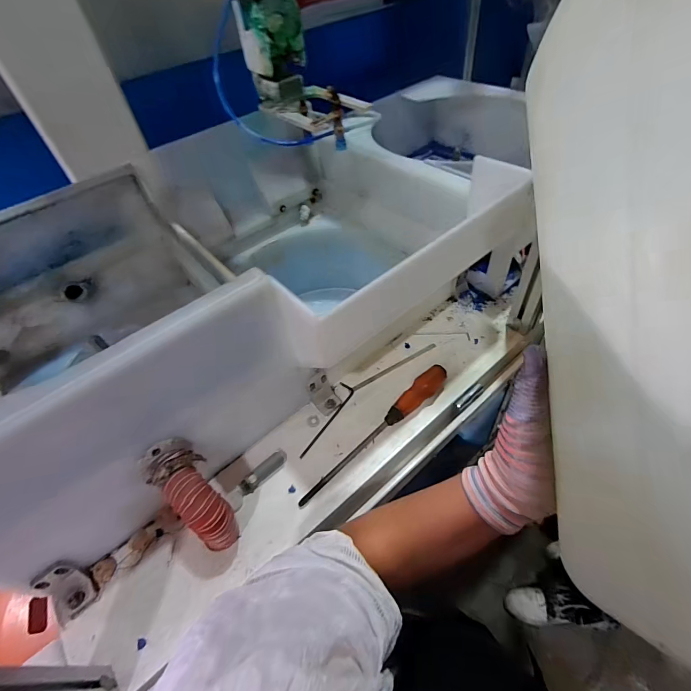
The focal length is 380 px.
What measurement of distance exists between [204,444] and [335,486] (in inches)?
7.43

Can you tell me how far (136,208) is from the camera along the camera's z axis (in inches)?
27.30

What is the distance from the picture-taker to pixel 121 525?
1.727 ft

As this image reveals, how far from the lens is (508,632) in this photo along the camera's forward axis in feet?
3.664

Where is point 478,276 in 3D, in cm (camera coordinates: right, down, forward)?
(25.5, -13.3, 71.9)

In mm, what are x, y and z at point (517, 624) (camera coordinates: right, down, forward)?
(508, 826, 1111)

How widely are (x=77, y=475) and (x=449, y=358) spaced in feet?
1.805

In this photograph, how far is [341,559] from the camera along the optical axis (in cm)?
32.0

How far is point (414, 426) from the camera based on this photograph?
0.567 m

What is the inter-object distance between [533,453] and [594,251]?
0.485ft

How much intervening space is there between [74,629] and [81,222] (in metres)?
0.610

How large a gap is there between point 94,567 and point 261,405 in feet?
0.930

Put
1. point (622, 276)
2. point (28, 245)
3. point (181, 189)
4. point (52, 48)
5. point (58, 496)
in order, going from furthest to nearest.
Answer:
point (181, 189) > point (28, 245) > point (52, 48) > point (58, 496) > point (622, 276)

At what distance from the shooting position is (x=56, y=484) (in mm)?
421

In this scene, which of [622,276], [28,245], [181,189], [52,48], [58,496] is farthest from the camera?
[181,189]

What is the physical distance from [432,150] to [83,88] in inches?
35.45

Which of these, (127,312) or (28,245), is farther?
(127,312)

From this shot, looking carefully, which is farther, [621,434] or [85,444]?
[85,444]

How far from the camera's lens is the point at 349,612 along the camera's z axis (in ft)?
0.862

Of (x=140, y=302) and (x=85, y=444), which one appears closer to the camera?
(x=85, y=444)

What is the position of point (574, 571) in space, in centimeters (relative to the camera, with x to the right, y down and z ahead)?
(17.2, 16.9, 28.1)

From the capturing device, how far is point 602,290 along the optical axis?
0.687 feet

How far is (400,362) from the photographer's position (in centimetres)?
65.3
